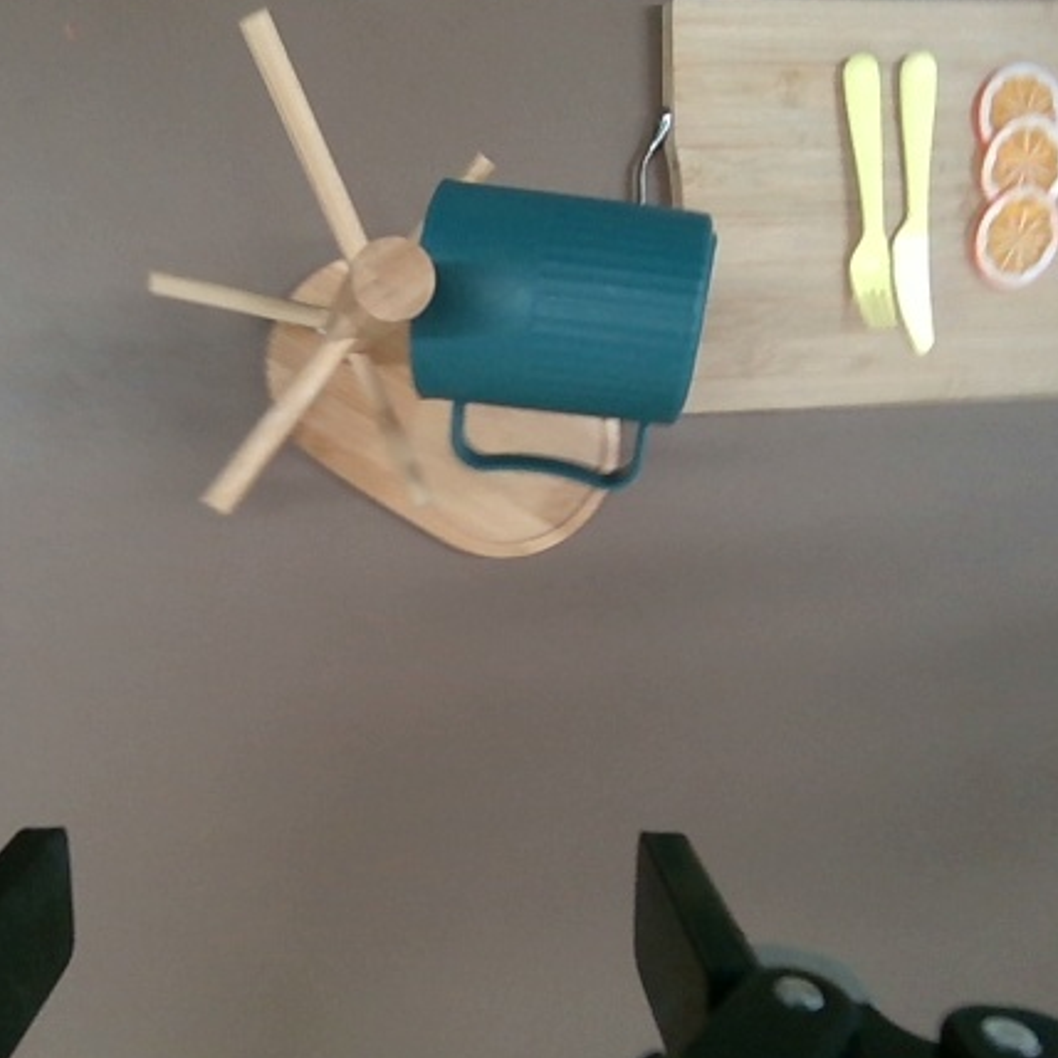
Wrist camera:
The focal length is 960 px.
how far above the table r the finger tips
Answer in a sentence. The drop is 0.415 m.
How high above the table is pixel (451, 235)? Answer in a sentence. Its height is 0.236 m.
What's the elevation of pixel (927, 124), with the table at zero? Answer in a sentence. Its height is 0.022 m.
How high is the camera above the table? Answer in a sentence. It's 0.570 m up.
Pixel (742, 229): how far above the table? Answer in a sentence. Its height is 0.017 m.
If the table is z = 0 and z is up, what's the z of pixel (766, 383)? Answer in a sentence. It's 0.017 m up.
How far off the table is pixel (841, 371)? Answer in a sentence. Its height is 0.017 m.
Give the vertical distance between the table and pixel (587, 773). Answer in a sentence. It's 0.000 m up.
